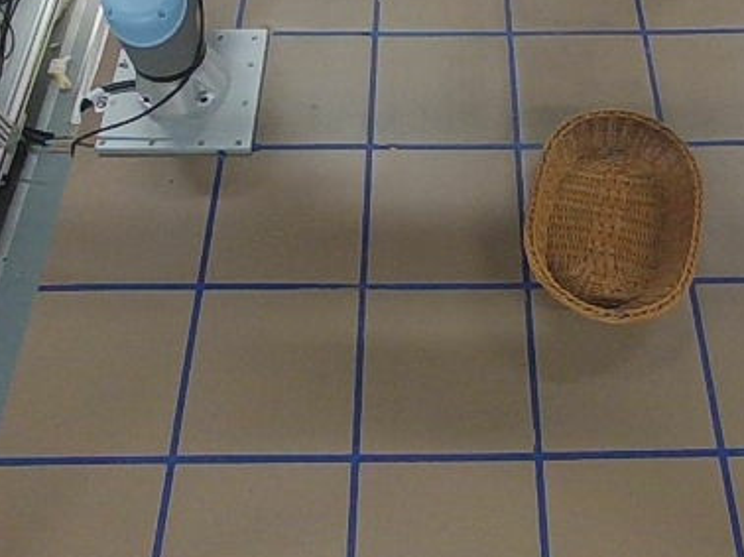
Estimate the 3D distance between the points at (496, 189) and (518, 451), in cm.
39.1
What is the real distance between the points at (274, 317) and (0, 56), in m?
1.58
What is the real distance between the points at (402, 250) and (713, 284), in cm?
45.9
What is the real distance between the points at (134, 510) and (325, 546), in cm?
24.7
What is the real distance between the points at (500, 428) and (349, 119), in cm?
54.7
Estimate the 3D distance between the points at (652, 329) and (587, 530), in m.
0.28
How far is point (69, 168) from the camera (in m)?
1.17
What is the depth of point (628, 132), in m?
1.14
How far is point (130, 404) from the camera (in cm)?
98.2
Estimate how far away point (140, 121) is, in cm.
118.3
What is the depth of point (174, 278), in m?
1.07
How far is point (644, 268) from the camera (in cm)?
105.9
